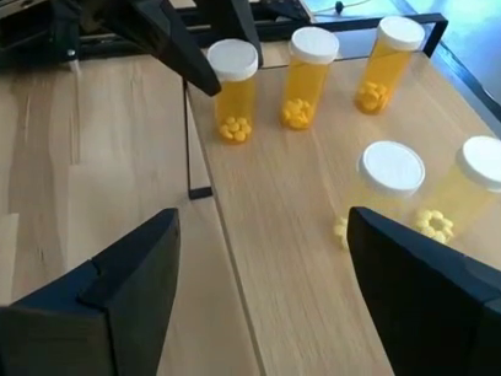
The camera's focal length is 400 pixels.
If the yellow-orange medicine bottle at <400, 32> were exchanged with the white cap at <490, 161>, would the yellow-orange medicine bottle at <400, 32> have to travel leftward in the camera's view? No
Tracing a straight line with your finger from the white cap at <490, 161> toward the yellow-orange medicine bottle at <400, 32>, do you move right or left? Left
